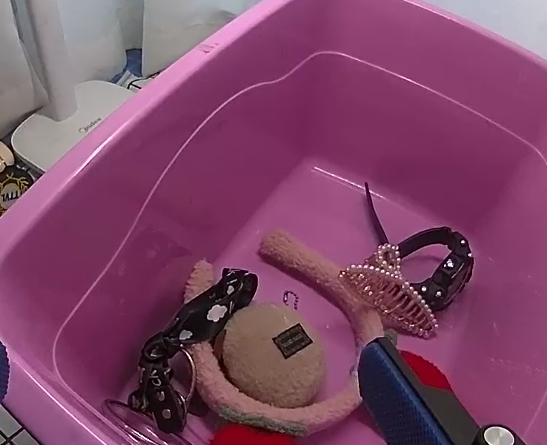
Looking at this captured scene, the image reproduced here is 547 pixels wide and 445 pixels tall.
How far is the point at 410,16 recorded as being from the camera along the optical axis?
31.8 cm

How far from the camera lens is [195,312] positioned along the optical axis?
11.30 inches

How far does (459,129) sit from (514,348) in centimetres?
18.7

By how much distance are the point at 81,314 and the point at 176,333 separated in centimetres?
8.9

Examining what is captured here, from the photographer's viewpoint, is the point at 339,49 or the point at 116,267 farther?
the point at 339,49

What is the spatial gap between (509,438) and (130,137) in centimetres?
18.0

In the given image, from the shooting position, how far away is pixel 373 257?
34.3cm

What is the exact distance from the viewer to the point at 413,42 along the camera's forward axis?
0.329m

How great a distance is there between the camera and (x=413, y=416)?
8.6cm

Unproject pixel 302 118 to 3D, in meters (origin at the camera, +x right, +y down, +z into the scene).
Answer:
(0.027, -0.091, 0.392)

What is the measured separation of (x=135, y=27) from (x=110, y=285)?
0.383 meters

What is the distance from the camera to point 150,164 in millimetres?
216

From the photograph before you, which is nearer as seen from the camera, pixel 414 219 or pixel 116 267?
pixel 116 267

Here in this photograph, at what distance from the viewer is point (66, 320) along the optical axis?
193 millimetres

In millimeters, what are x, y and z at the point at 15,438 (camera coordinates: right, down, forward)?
(-166, 149, 244)

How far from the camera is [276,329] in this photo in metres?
0.288

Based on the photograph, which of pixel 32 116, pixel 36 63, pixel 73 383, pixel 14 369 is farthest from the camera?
pixel 32 116

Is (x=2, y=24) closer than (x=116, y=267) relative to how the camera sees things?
No

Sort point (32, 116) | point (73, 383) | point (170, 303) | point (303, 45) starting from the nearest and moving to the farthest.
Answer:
point (73, 383) → point (170, 303) → point (303, 45) → point (32, 116)

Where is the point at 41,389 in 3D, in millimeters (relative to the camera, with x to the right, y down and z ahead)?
(-66, 50, 114)

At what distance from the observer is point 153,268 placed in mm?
261

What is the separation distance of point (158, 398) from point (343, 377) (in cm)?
13.5

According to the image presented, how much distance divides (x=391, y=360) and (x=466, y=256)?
26.6 centimetres
